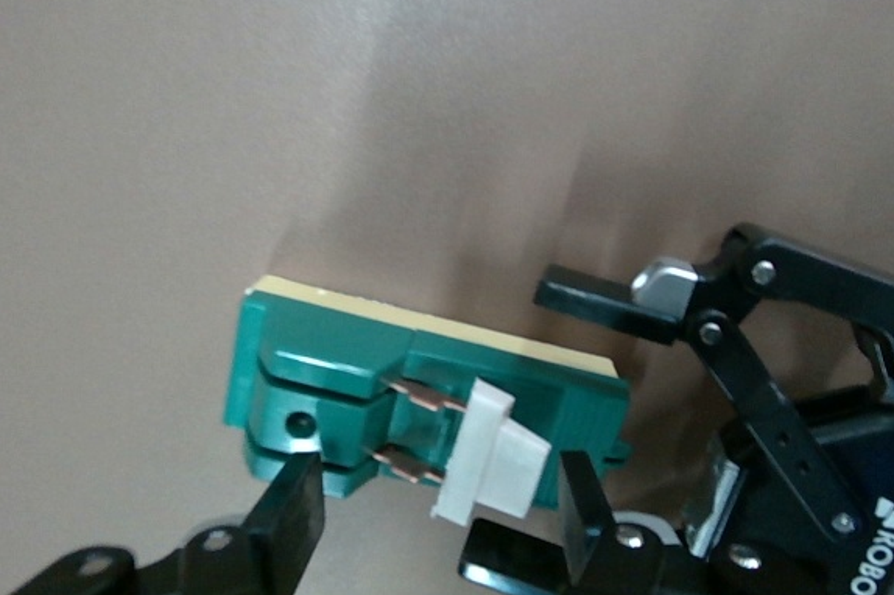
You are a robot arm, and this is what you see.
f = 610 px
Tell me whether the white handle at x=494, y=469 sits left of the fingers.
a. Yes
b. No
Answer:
b
